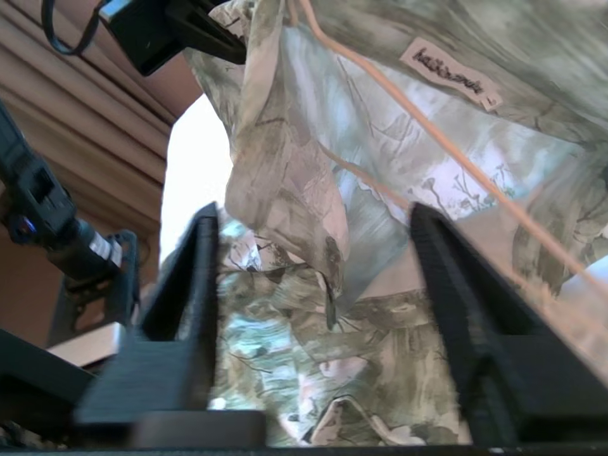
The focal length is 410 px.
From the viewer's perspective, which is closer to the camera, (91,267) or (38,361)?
(38,361)

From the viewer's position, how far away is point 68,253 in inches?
24.58

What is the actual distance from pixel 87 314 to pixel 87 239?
119 mm

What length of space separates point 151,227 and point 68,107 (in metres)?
0.643

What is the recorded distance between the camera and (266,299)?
0.435m

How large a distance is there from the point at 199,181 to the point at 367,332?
44.6cm

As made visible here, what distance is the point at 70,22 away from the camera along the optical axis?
1.192 m

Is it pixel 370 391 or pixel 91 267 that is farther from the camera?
pixel 91 267

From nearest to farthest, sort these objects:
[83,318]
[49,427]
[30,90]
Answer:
[49,427]
[83,318]
[30,90]

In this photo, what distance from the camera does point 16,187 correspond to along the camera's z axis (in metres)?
0.525

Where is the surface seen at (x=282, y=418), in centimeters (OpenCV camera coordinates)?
(-1.9, 16.4, 35.0)

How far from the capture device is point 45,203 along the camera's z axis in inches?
22.48

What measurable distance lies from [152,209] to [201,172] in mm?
1108

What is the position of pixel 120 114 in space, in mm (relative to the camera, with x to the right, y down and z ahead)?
(-624, -383, 1368)

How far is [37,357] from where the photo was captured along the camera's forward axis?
1.349ft

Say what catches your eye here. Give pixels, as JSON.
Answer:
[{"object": "hanger wire", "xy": [460, 159]}, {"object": "shirt", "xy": [515, 63]}]

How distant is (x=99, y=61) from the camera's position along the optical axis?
4.229 ft

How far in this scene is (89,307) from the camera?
2.125ft
